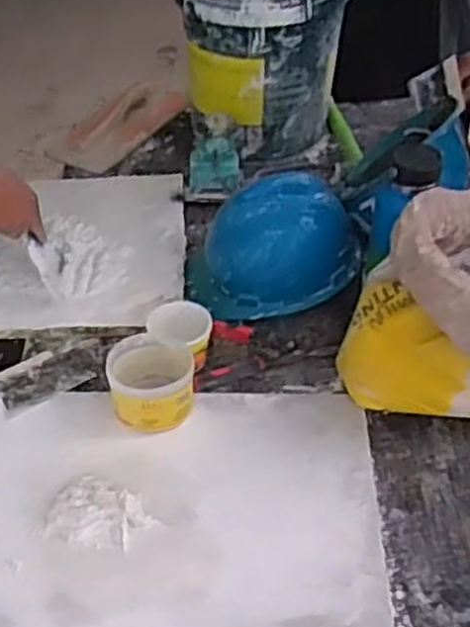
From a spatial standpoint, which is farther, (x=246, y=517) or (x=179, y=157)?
(x=179, y=157)

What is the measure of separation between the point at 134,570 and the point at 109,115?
112.2 cm

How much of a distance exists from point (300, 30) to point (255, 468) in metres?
0.794

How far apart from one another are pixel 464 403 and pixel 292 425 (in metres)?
0.221

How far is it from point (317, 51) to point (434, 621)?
0.993 m

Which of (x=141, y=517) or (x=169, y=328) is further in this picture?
(x=169, y=328)

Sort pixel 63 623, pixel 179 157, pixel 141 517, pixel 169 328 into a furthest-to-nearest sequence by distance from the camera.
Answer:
1. pixel 179 157
2. pixel 169 328
3. pixel 141 517
4. pixel 63 623

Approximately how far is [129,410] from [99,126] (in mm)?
858

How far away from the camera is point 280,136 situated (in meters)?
1.560

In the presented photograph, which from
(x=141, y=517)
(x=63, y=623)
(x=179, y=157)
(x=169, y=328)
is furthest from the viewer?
(x=179, y=157)

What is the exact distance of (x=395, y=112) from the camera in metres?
1.704

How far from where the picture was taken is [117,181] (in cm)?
148.3

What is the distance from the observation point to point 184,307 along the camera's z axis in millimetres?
1137

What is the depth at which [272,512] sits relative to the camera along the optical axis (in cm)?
96.7

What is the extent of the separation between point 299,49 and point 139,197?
0.365 meters

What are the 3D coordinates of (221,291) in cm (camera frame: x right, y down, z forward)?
(-2.4, -3.1, 125.6)

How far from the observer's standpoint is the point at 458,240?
3.824 feet

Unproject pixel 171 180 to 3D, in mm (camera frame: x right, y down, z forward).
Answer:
(-121, -239, 1509)

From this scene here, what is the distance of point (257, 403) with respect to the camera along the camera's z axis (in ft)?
3.647

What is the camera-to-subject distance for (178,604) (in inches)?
34.27

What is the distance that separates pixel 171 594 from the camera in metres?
0.879

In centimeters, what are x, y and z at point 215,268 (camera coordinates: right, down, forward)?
(-3.4, -6.6, 126.4)

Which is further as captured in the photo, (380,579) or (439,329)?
(439,329)
